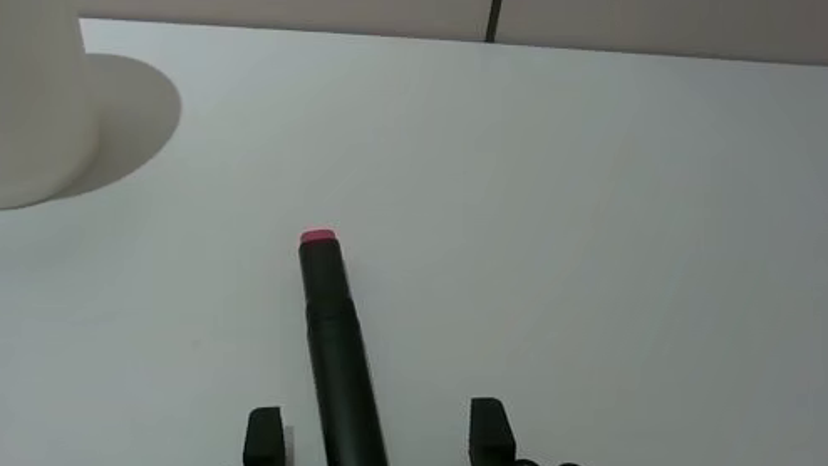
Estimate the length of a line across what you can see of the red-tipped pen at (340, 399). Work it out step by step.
Real span: about 1.5 cm
Opposite edges: (319, 404), (374, 393)
Apparent span = sqrt((374 - 319)^2 + (404 - 393)^2) = 56 px
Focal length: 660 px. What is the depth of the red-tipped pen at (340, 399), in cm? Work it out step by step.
Depth = focal length * real span / apparent span = 660 * 1.5 / 56 = 17.7 cm
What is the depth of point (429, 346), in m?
0.213
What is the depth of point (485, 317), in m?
0.219
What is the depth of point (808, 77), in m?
0.295
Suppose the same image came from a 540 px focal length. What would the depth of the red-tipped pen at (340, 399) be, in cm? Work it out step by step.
Depth = focal length * real span / apparent span = 540 * 1.5 / 56 = 14.5 cm
